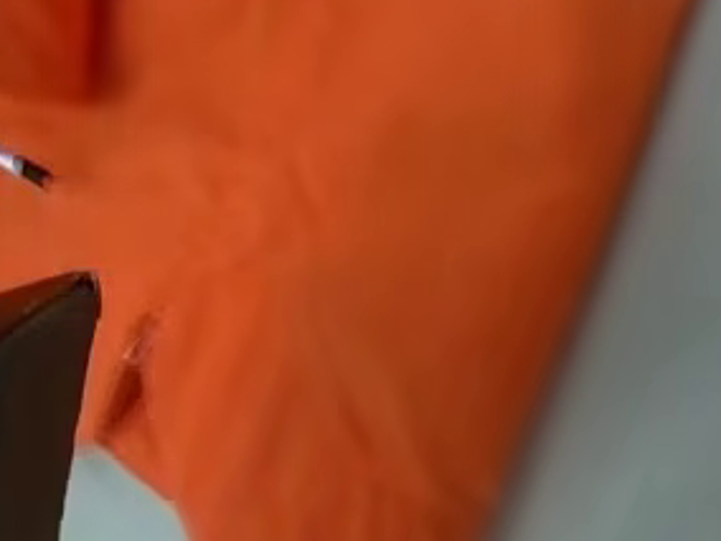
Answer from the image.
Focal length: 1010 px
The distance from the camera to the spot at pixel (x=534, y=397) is 11.8 cm.
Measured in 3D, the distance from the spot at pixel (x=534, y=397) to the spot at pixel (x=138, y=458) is 7.1 cm.
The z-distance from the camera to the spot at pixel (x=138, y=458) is 16.0 cm.
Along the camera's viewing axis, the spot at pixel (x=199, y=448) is 14.1 cm out.
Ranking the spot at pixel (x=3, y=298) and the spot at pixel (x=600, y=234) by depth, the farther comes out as the spot at pixel (x=600, y=234).
